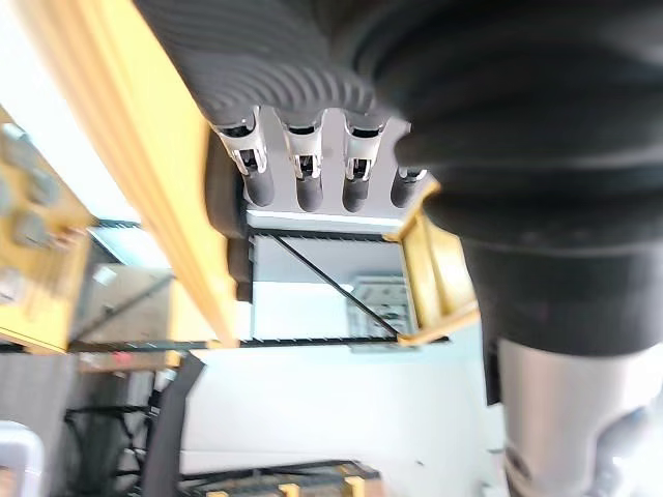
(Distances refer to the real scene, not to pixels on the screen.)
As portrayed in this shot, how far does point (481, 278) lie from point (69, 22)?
28.5 cm

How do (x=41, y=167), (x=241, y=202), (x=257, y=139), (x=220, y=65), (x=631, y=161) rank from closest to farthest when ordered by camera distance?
(x=631, y=161) < (x=220, y=65) < (x=257, y=139) < (x=241, y=202) < (x=41, y=167)

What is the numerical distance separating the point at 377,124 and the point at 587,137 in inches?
3.47

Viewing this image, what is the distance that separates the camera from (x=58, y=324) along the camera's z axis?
86.9 centimetres

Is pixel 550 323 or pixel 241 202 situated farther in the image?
pixel 241 202

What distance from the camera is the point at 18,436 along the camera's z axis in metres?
0.391

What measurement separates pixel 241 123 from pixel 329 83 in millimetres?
47

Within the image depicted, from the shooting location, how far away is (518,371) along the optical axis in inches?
2.51

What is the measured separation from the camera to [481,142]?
0.169 ft

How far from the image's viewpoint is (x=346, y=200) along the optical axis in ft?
0.633

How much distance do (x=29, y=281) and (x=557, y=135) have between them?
1.087 m

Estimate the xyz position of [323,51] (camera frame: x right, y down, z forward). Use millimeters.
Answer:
(-4, -43, 65)

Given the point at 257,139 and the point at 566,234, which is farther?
the point at 257,139

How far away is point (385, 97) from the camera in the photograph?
0.064 metres

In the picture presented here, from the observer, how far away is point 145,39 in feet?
0.833

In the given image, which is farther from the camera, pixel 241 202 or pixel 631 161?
pixel 241 202

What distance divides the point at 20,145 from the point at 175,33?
99.8cm

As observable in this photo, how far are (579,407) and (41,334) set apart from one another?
1132mm

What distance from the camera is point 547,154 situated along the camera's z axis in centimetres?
4.7

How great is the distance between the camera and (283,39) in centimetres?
6.4

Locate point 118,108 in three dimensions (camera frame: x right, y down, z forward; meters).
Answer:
(-0.175, -0.119, 0.244)

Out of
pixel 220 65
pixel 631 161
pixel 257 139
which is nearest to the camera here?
pixel 631 161

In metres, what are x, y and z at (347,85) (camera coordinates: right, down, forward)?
(0.002, -0.043, 0.076)
